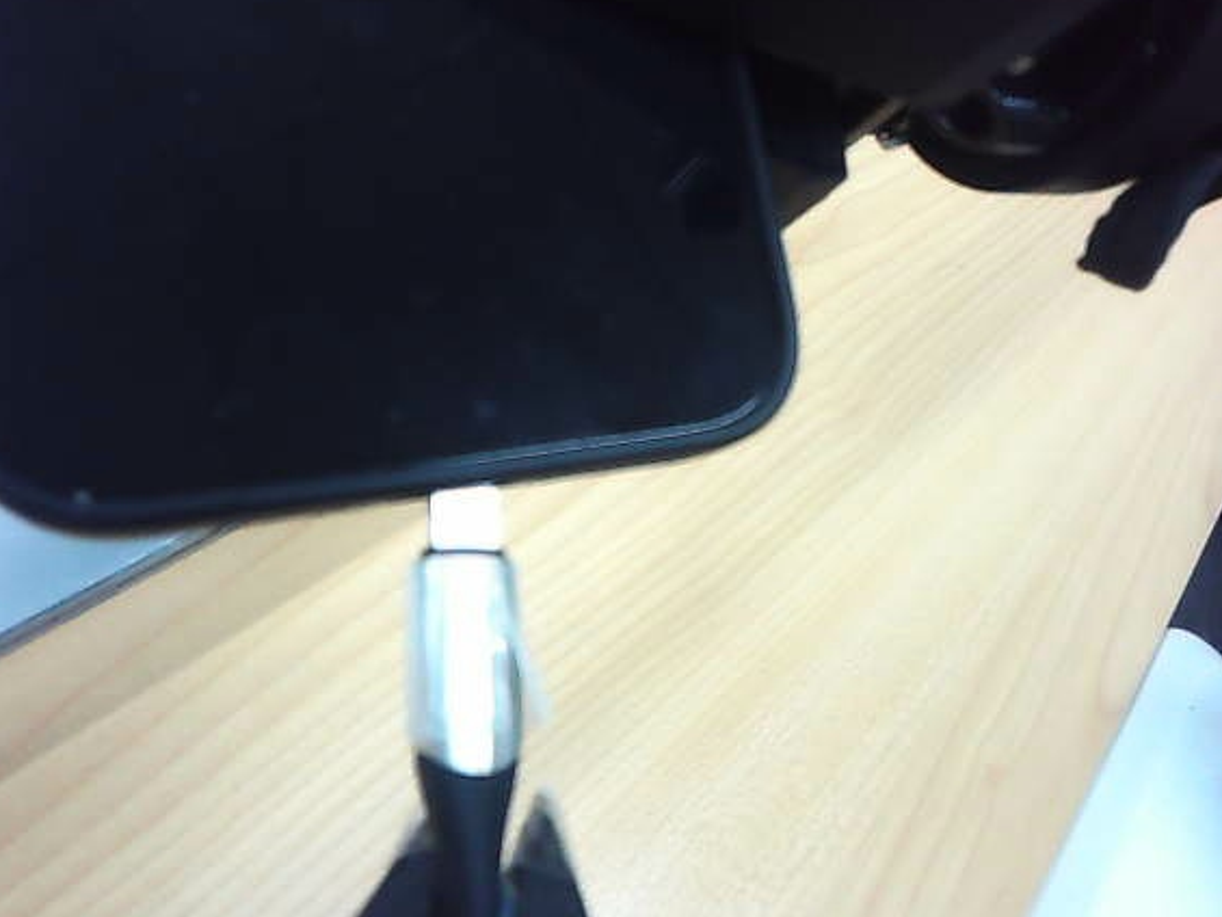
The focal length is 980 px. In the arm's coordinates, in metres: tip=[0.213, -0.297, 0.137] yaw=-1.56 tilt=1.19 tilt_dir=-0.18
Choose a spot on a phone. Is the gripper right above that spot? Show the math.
Phone: at (312, 213)
Where the gripper would land: (487, 830)
Gap right in the image ≈ -0.033 m
Gap up in the image ≈ 0.042 m
Image right, in the arm's axes = (cos(yaw), sin(yaw)) = (cos(-1.56), sin(-1.56)) = (0.011, -1.000)
Image up, in the arm's axes = (-sin(yaw), cos(yaw)) = (1.000, 0.011)
Move = gap right × image right + gap up × image up = -0.033 × (0.011, -1.000) + 0.042 × (1.000, 0.011) = (0.042, 0.033) m
Target = tip + move = (0.213, -0.297) + (0.042, 0.033) = (0.255, -0.264) m
Distance to move = √(0.042² + 0.033²) = 0.053 m
Lined up (within 0.02 m)? 0.053 ≥ 0.02, so no
